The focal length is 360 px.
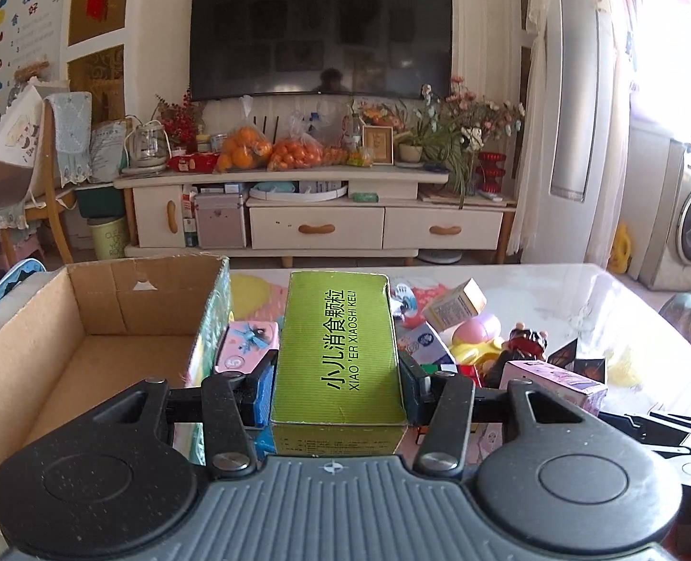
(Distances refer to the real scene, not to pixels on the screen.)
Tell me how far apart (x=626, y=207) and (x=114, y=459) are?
1953 millimetres

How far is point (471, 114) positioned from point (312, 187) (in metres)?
0.764

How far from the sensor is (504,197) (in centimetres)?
141.0

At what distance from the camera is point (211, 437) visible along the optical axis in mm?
67

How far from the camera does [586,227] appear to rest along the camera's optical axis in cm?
117.8

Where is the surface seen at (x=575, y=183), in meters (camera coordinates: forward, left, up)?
(1.152, -0.912, 0.382)

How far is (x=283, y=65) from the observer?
1.289 meters

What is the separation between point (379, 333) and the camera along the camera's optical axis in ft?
0.432

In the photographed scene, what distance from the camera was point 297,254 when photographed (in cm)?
139.5

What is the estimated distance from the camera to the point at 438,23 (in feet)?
3.975

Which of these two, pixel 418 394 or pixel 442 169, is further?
pixel 442 169

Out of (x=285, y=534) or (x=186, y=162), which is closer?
(x=285, y=534)

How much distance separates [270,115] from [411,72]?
640 mm

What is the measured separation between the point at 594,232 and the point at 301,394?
1.506 meters

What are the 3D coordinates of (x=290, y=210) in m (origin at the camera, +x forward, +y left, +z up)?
(1.318, 0.208, 0.266)

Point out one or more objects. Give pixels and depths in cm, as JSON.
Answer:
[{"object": "open cardboard box", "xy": [94, 313], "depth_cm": 33.8}]

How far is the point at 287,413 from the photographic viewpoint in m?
0.107

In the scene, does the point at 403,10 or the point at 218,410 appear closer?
the point at 218,410
